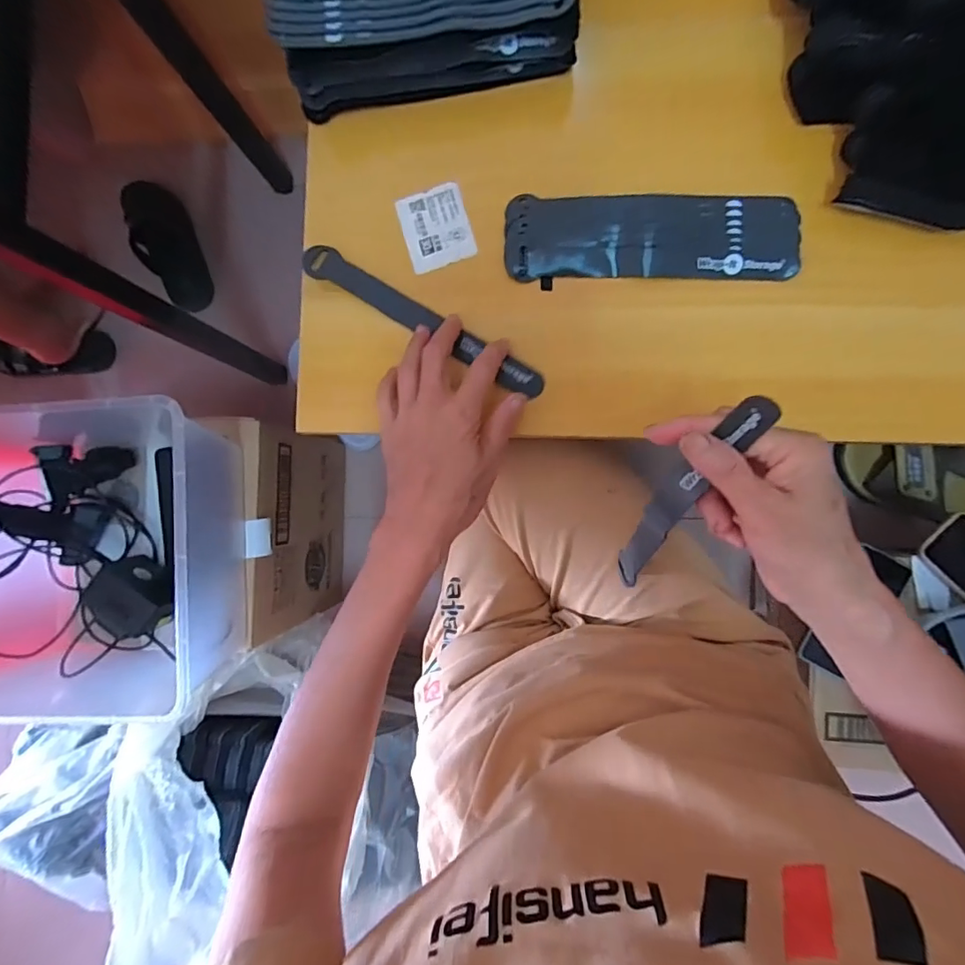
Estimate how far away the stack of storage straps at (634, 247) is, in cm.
36.1
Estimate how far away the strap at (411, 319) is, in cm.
36.9
